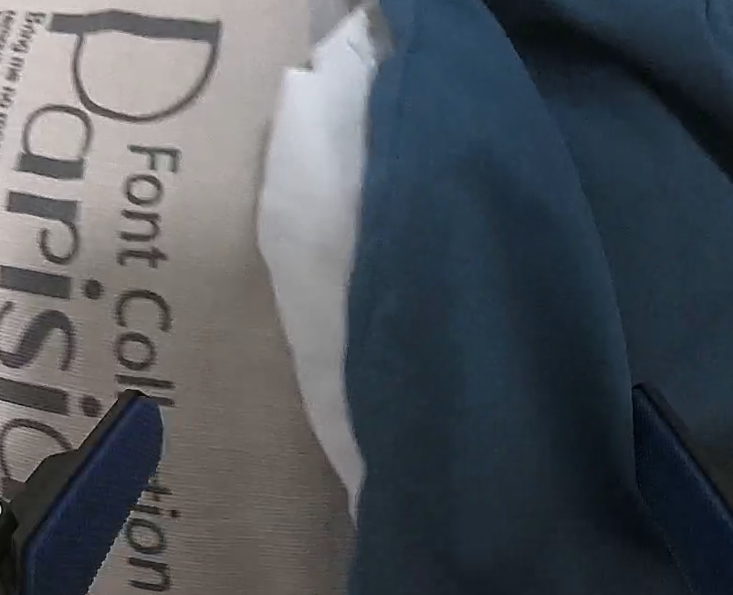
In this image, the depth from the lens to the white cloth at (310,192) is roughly 16 cm.
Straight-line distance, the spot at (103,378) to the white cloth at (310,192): 8 cm.
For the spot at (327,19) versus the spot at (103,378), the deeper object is the spot at (327,19).
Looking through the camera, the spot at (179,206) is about 16 cm away.
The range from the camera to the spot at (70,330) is 15 cm.
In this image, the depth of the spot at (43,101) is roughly 16 cm.
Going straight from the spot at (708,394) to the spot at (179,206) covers 17 cm.
